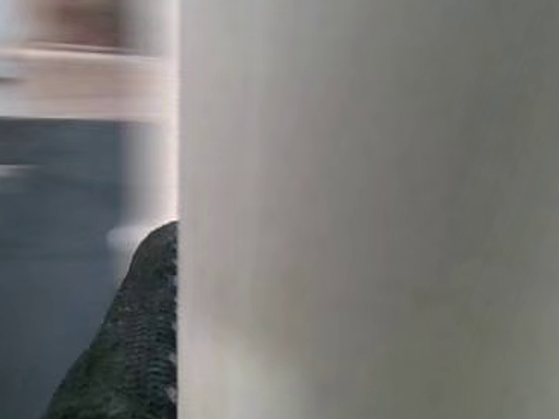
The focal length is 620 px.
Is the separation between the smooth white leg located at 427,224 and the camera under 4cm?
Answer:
No
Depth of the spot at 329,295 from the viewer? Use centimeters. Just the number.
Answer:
7.7
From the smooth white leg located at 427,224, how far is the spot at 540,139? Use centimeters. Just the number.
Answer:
1.4
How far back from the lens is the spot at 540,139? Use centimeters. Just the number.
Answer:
6.5
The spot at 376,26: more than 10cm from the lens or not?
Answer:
No
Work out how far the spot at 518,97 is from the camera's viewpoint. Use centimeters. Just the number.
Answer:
6.4
